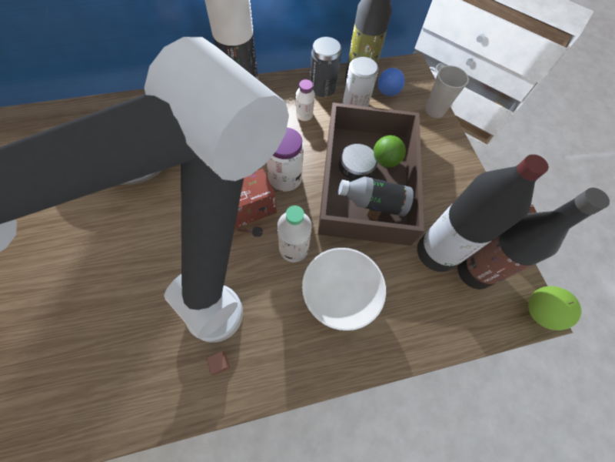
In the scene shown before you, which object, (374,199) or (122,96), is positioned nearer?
(374,199)

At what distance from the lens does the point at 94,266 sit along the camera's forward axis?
0.656m

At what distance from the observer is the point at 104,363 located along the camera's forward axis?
586 mm

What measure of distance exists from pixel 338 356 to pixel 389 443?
2.740 feet

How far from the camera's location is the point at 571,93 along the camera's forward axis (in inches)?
78.48

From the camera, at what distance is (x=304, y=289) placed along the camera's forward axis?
1.986 feet

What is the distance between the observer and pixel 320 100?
2.842 ft

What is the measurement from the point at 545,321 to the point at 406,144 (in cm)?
46.8

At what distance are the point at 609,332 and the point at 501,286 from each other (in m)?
1.184

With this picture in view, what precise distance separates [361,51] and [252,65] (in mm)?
261

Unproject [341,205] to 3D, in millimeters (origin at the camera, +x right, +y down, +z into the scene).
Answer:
(76, -55, 736)

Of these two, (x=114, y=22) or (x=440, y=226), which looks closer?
(x=440, y=226)

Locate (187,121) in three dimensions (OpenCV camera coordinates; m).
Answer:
(-0.085, -0.078, 0.237)

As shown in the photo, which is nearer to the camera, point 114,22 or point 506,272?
point 506,272

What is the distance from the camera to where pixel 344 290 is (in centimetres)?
65.6

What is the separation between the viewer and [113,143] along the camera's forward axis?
0.819 feet

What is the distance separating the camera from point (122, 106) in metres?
0.252
